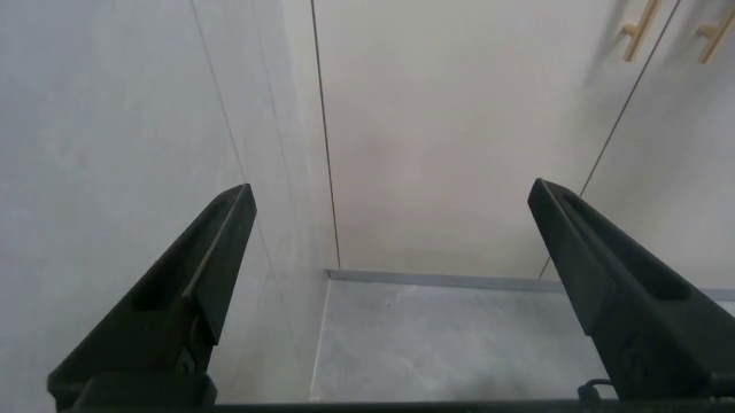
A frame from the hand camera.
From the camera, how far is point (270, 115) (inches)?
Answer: 14.8 in
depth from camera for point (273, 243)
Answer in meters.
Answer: 0.416 m
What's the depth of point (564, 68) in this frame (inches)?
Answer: 17.4 in
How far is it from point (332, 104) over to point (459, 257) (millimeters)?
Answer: 379 mm
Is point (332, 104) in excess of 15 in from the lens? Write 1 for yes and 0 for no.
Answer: 1
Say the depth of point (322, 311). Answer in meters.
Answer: 0.759 m
